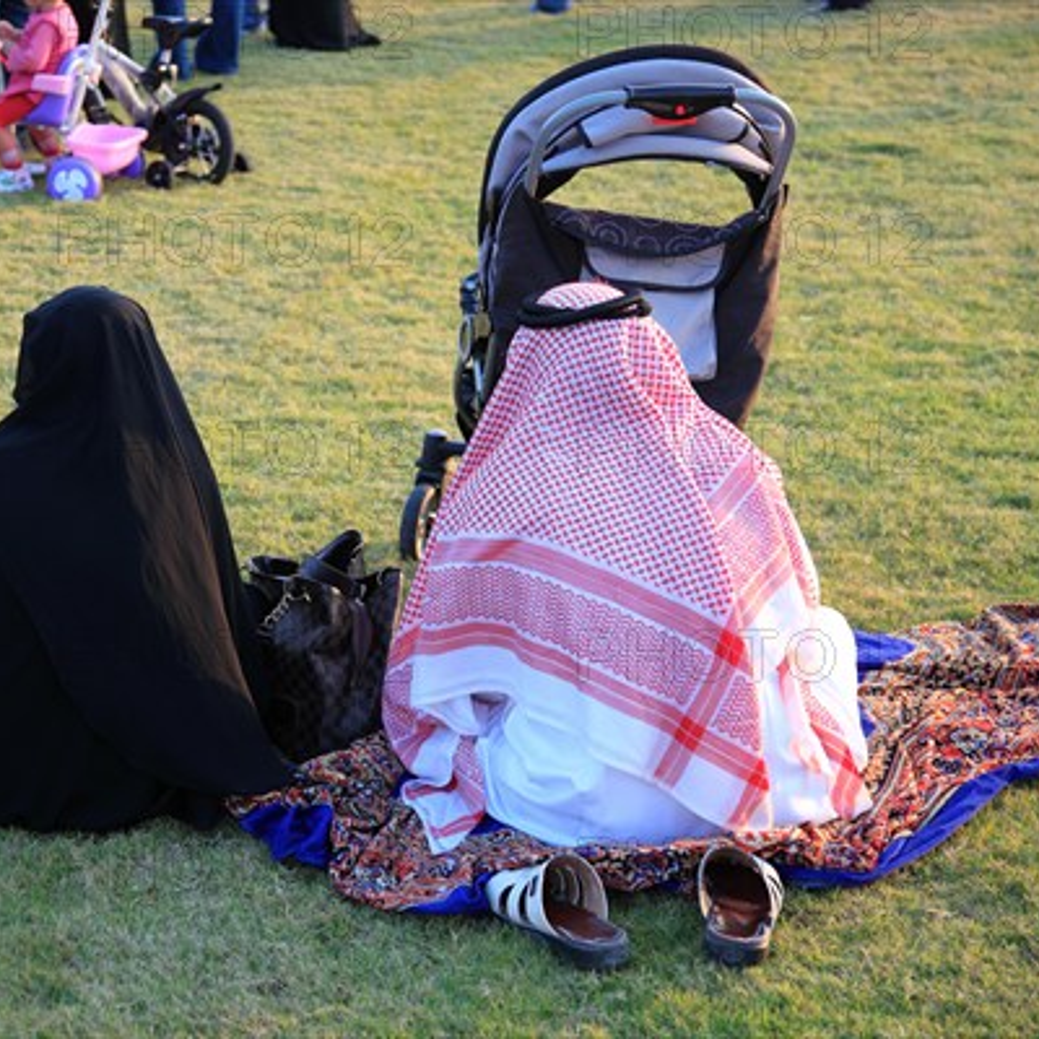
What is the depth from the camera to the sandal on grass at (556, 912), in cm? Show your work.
Edge pixels: (491, 877), (629, 957)
True size across the line of sight ≈ 33.4 cm
Apparent size = sqrt((629 - 491)^2 + (957 - 877)^2) = 160 px
Focal length ≈ 1660 px
Depth = focal length * true size / apparent size = 1660 * 33.4 / 160 = 346.5 cm
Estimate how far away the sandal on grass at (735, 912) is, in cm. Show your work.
Edge pixels: (735, 844), (735, 966)
True size across the line of sight ≈ 25.7 cm
Apparent size = 966 - 844 = 122 px
Depth = focal length * true size / apparent size = 1660 * 25.7 / 122 = 349.7 cm
